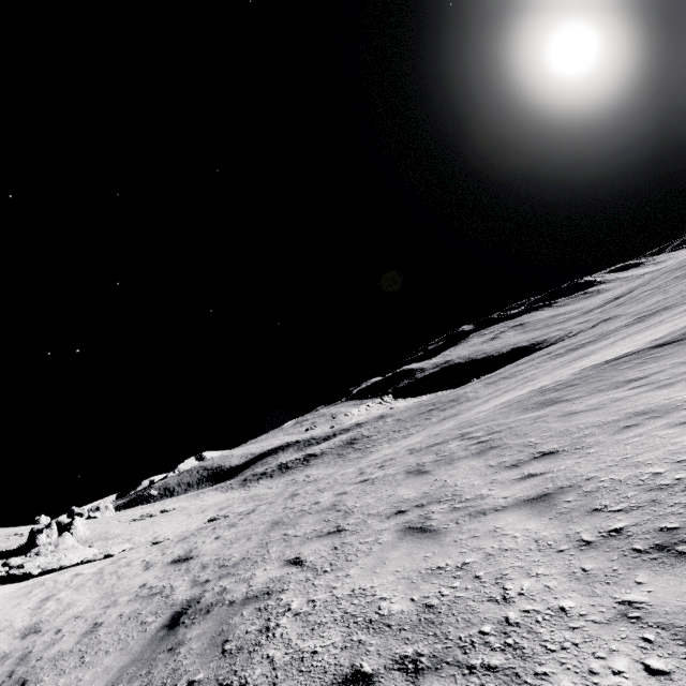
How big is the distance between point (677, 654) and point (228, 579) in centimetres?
668

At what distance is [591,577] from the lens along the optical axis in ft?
7.86

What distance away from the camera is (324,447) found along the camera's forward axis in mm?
67812

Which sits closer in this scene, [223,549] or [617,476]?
[617,476]

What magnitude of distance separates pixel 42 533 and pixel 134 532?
29.6 feet

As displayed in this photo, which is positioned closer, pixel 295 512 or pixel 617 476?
pixel 617 476

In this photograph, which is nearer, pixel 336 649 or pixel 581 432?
pixel 336 649

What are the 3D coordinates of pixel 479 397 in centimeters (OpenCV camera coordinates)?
(1950, 772, 4894)

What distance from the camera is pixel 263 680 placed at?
2773 mm

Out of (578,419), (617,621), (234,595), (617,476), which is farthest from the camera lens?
(578,419)

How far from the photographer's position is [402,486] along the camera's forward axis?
8016mm

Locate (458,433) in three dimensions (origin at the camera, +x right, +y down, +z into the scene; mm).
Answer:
(4501, 3538, 13398)

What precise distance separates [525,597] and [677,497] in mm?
1581

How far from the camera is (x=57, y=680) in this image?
16.3 ft

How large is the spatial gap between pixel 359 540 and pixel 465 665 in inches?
147

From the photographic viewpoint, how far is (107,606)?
7504mm

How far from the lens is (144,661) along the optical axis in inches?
175

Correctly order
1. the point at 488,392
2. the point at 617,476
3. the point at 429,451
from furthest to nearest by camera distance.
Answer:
the point at 488,392, the point at 429,451, the point at 617,476

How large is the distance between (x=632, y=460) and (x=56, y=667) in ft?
28.9

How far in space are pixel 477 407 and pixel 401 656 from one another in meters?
28.4

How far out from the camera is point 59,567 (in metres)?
13.2

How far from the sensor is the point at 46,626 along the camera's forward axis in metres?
7.53

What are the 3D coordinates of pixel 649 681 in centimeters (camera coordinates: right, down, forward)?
(137, 151, 153)
